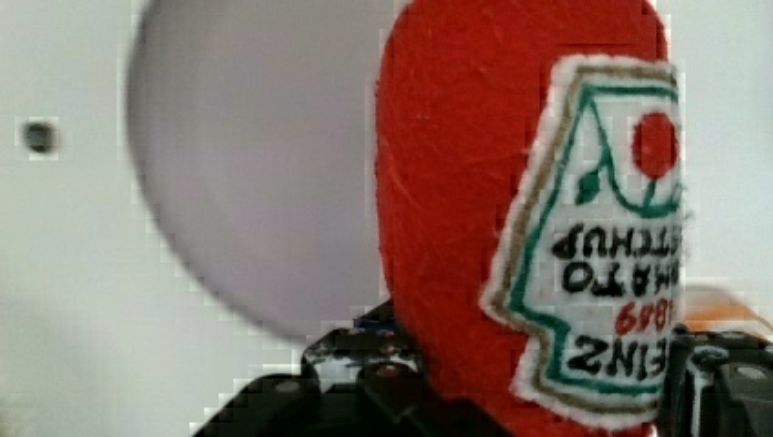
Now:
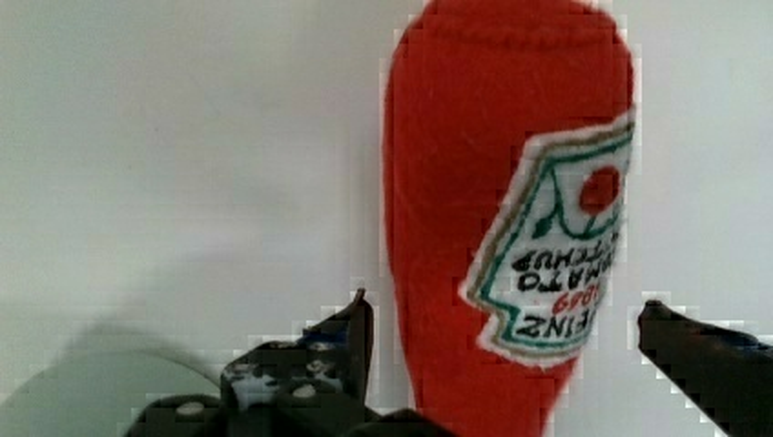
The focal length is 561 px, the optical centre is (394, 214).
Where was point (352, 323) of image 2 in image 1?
on the gripper
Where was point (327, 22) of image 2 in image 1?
out of view
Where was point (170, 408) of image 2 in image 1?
on the gripper
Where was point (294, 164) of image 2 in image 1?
out of view
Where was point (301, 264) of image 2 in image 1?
out of view
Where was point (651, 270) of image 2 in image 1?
out of view
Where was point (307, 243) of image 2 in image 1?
out of view
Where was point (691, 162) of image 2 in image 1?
out of view
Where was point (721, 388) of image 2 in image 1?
on the gripper
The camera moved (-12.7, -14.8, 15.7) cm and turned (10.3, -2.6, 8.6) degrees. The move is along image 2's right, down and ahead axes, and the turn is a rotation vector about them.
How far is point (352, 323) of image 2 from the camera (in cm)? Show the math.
Same point in image 1: it moves with the camera, so can't triangulate
Estimated depth ≈ 13.5 cm
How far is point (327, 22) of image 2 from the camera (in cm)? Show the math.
Same point in image 1: out of view, so can't triangulate
Estimated depth ≈ 18.8 cm
